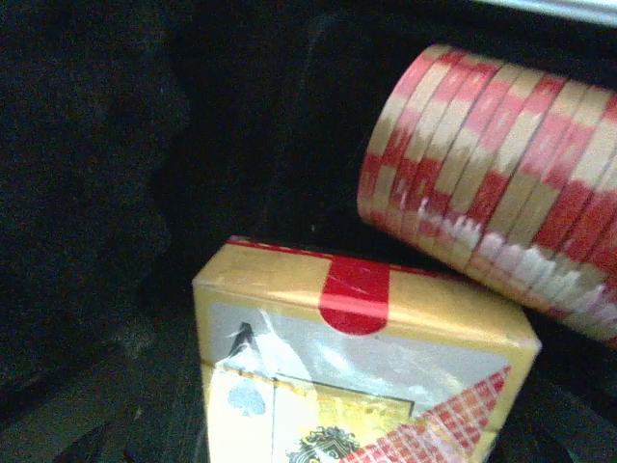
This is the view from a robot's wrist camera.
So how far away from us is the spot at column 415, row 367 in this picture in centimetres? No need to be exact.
7 cm
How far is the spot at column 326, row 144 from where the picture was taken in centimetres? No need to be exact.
9 cm
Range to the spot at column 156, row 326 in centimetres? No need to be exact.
12 cm
